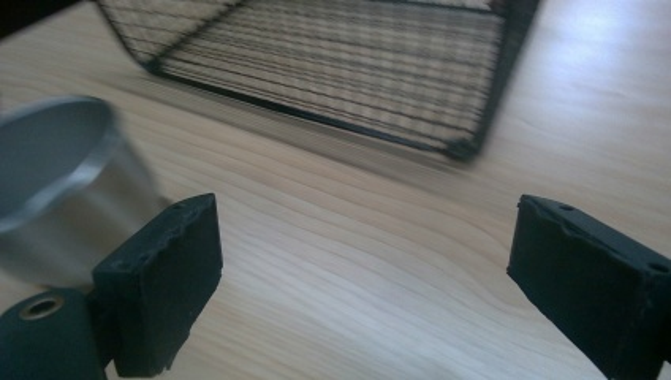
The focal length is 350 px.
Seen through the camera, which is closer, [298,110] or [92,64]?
[298,110]

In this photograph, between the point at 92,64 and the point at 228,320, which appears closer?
the point at 228,320

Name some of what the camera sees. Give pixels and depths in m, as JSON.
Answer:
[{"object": "cup", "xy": [59, 197], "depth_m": 0.117}, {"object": "basket", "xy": [341, 64], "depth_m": 0.303}]

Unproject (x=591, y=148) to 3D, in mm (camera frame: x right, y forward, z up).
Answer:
(160, 213, 26)

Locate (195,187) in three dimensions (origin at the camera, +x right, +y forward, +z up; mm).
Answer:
(-94, 231, 1)

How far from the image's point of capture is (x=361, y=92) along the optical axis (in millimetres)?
273

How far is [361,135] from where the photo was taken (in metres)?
0.244

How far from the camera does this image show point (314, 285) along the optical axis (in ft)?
0.579

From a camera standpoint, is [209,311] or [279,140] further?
[279,140]

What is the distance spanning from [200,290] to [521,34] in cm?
18.4

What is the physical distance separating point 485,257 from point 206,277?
14.3cm

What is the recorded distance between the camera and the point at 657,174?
196 millimetres

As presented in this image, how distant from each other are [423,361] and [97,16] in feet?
1.835

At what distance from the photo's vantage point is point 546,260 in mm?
79

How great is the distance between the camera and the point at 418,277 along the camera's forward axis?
173 millimetres

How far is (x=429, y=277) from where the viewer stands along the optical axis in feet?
0.565

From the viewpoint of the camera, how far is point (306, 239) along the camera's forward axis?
0.195m

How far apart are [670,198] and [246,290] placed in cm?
23.3
